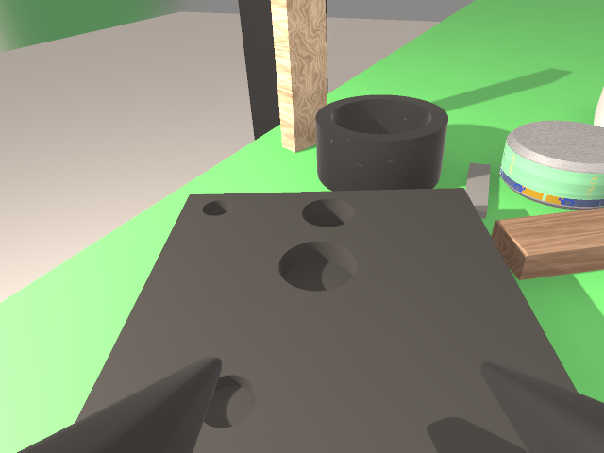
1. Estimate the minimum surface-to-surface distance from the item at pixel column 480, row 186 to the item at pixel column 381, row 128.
approx. 2 centimeters
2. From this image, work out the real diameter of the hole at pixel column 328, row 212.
approx. 3 centimeters
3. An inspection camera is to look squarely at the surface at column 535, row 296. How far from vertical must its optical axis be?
approx. 0°
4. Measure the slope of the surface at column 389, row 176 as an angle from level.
approx. 90°
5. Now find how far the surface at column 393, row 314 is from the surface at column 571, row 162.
approx. 18 centimeters
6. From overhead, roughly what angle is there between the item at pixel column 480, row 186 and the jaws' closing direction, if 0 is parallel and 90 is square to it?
approx. 70°
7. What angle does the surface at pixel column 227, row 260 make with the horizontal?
approx. 0°
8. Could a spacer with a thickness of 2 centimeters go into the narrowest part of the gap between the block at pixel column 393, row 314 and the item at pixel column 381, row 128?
yes
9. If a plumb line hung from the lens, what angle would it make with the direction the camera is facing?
approx. 56°
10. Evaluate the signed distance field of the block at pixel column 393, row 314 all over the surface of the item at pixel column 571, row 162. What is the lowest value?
approx. 6 centimeters
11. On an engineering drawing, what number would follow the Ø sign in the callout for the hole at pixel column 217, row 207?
approx. 2 centimeters
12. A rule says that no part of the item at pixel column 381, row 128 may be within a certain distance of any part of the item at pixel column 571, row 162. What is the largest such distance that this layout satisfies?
approx. 4 centimeters
